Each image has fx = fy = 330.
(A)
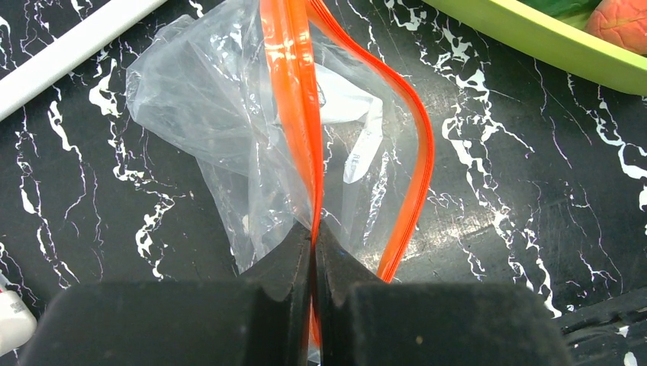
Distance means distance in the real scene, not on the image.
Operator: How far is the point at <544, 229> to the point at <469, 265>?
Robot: 3.1 inches
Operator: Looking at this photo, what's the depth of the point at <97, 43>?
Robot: 12.2 inches
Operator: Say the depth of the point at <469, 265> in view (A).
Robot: 12.4 inches
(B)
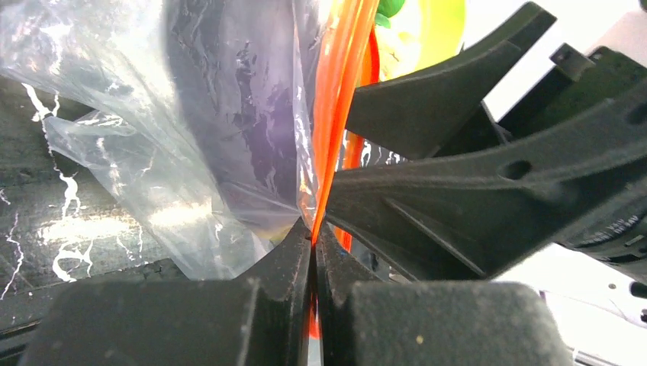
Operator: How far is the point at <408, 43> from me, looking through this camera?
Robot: 22.0 inches
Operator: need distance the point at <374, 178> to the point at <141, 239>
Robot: 10.6 inches
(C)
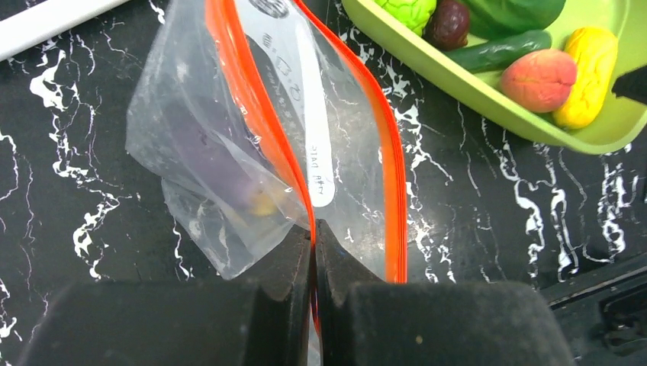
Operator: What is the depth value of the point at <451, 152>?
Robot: 14.7 inches
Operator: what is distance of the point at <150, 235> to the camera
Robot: 12.8 inches
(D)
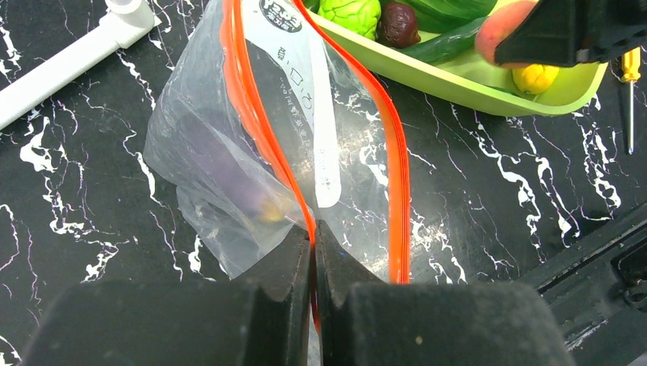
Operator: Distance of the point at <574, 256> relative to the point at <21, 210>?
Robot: 23.9 inches
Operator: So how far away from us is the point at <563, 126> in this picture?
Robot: 16.2 inches
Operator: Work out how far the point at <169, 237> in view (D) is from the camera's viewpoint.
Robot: 13.3 inches
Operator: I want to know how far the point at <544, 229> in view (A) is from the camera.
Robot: 12.3 inches
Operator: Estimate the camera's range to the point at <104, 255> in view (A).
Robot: 12.8 inches
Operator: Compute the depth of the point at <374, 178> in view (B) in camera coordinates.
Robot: 4.8 inches
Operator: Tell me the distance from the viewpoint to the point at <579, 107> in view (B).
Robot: 5.0 inches
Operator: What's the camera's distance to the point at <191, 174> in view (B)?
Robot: 12.4 inches
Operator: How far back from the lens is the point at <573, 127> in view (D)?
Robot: 16.2 inches
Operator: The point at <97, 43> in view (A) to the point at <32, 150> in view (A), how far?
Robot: 5.0 inches
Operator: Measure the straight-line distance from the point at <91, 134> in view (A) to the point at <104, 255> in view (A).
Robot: 4.8 inches
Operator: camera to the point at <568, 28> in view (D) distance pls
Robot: 10.3 inches
